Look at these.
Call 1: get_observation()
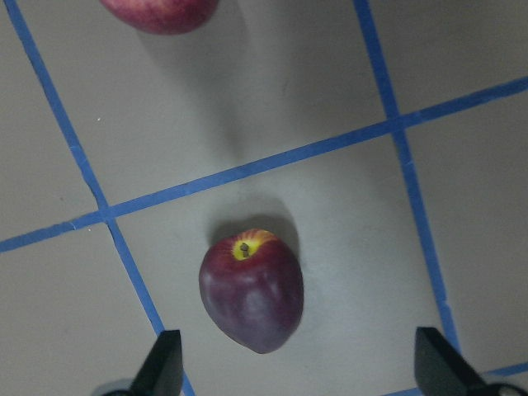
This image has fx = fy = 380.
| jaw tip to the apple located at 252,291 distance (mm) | 93 |
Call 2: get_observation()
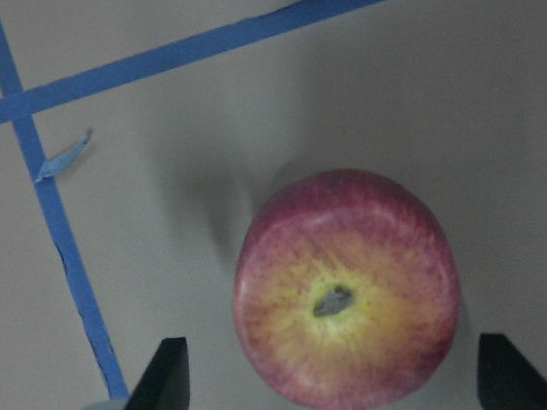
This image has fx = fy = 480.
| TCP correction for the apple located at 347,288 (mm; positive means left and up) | (-5, 21) |
